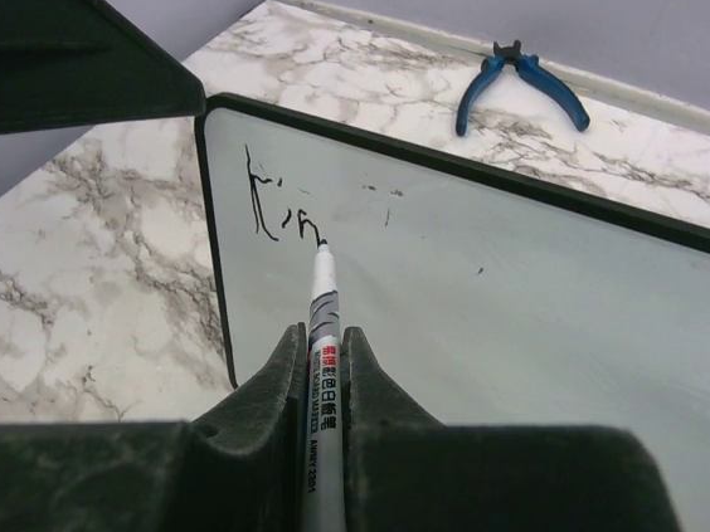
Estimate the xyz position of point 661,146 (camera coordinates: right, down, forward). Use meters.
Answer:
(0.279, -0.109, 0.448)

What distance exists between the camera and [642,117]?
1.546 feet

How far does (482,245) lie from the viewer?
18.4cm

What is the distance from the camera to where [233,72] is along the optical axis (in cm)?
58.4

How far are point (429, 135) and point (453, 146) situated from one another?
0.093 feet

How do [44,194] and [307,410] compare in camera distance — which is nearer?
[307,410]

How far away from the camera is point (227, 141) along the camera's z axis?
219 millimetres

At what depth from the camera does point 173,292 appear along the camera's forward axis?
16.27 inches

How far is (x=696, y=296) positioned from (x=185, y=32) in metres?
0.670

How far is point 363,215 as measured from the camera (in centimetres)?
20.4

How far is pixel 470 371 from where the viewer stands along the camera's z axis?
22.2 cm

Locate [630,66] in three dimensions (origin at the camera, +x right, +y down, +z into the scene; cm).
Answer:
(27.5, -20.0, 49.4)

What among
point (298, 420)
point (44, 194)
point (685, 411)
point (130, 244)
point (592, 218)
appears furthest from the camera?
point (44, 194)

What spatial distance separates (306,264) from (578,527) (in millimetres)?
210

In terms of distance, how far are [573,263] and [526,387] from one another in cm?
6.7

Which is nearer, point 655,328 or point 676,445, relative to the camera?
point 655,328

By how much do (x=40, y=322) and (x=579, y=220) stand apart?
425 millimetres

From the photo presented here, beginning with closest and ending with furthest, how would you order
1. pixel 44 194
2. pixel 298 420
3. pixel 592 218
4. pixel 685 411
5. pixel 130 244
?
pixel 298 420 → pixel 592 218 → pixel 685 411 → pixel 130 244 → pixel 44 194

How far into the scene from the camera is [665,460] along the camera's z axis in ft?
0.645

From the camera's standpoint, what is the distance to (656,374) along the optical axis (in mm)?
180

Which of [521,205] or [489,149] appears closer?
[521,205]

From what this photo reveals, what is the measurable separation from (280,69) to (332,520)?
0.572m

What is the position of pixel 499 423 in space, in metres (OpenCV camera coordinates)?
(0.067, 0.073, 0.228)
